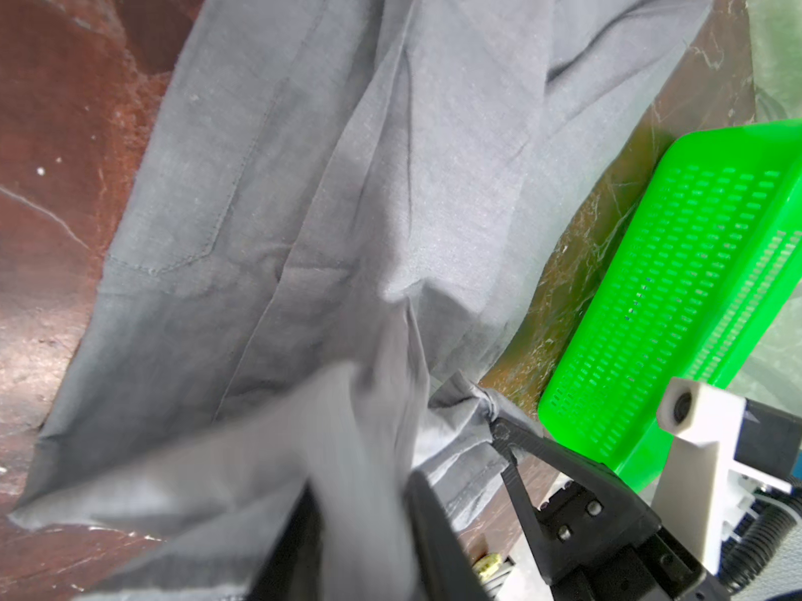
What distance lies between the light-grey collared shirt seen at 306,207 and the tips of the gripper? Measure in mm.

Roughly 108 mm.

